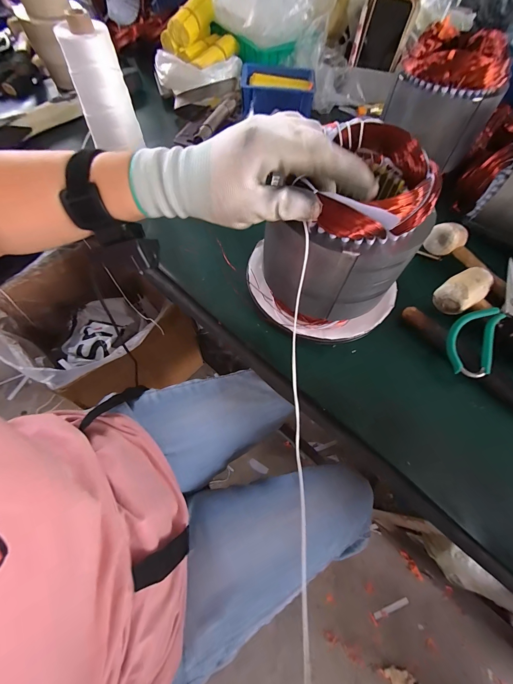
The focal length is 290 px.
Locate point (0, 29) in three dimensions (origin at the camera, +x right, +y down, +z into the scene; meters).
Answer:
(-0.624, -0.761, 0.701)

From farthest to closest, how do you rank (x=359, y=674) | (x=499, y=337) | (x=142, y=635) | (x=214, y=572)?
(x=359, y=674)
(x=214, y=572)
(x=499, y=337)
(x=142, y=635)

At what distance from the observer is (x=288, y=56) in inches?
24.24

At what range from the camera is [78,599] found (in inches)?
8.49

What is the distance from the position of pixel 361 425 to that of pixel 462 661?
43.54 inches

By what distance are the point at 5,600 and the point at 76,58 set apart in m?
0.592

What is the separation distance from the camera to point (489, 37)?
0.409 meters

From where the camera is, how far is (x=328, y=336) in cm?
35.3

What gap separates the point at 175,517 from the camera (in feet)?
1.270

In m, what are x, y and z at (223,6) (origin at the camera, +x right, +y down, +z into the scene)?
(-0.068, -0.691, 0.593)

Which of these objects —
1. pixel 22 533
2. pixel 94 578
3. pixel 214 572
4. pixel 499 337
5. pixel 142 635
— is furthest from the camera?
pixel 214 572

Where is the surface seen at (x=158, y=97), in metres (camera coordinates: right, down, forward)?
(-0.214, -0.533, 0.627)

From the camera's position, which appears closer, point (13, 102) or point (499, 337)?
point (499, 337)

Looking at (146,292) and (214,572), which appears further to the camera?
(146,292)

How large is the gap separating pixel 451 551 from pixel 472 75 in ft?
3.460

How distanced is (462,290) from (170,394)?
0.458 m

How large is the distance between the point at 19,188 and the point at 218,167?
0.181 meters

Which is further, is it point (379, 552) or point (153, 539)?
point (379, 552)

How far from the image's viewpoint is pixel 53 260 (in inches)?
31.11

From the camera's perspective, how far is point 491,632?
2.810 feet

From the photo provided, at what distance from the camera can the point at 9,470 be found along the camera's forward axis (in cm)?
18.9

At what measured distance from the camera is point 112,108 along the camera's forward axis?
1.459 feet

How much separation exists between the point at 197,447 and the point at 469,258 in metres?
0.500
